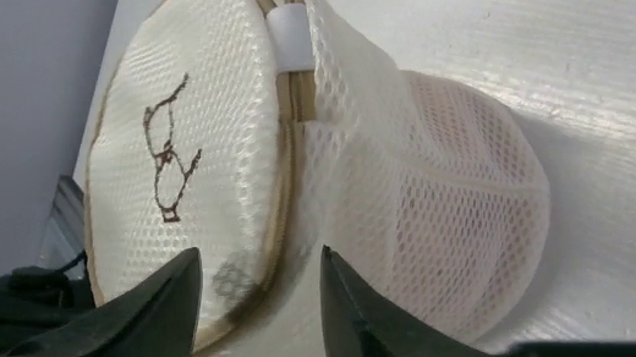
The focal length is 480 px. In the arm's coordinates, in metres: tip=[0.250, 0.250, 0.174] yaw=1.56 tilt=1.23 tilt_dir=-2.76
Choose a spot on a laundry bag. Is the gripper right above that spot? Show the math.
Laundry bag: at (262, 138)
Going straight down, the gripper lands at: (259, 260)
Offset right in the picture ≈ 0.011 m
Offset up in the picture ≈ 0.034 m
Picture right, in the arm's axes = (cos(yaw), sin(yaw)) = (cos(1.56), sin(1.56)) = (0.011, 1.000)
Picture up, in the arm's axes = (-sin(yaw), cos(yaw)) = (-1.000, 0.011)
Move = offset right × picture right + offset up × picture up = 0.011 × (0.011, 1.000) + 0.034 × (-1.000, 0.011) = (-0.034, 0.011) m
Goal = tip + move = (0.250, 0.250) + (-0.034, 0.011) = (0.216, 0.261) m
Distance to move = √((-0.034)² + 0.011²) = 0.036 m
Lined up (within 0.02 m)? 0.036 ≥ 0.02, so no
